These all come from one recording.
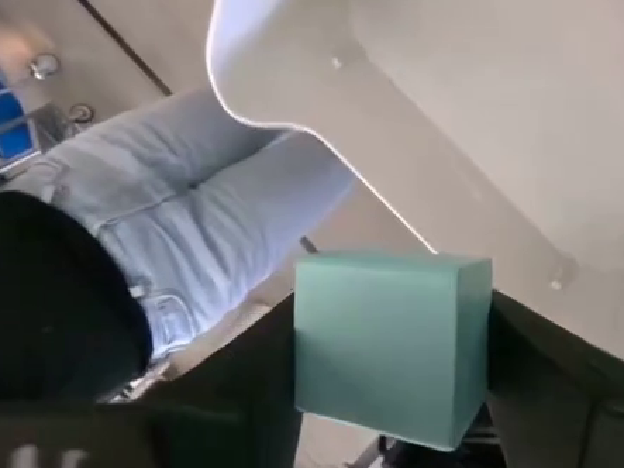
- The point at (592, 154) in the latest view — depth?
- 185 millimeters
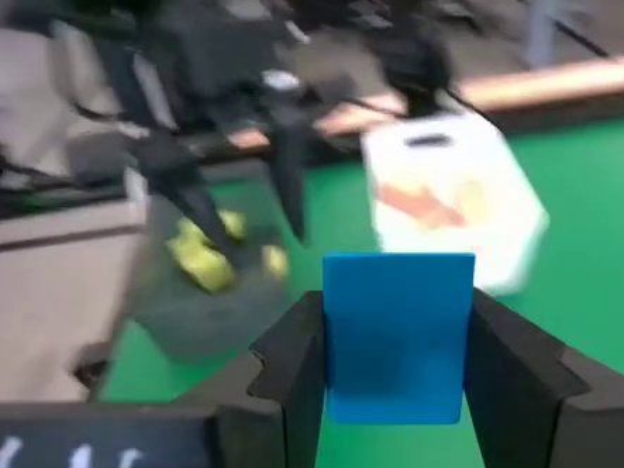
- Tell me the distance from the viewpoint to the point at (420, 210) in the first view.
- 196 millimeters
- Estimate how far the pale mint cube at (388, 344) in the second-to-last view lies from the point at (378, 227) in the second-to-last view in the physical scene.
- 1467 millimeters
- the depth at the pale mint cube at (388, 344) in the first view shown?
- 80 millimeters
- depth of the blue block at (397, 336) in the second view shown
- 94 millimeters
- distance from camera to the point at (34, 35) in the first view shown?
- 2485 millimeters
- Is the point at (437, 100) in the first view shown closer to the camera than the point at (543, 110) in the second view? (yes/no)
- yes
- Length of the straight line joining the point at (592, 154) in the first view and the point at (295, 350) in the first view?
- 169 millimeters
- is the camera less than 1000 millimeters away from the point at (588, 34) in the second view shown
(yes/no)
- no
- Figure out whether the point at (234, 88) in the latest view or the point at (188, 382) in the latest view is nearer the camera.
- the point at (234, 88) in the latest view
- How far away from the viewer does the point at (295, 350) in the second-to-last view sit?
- 83 millimeters
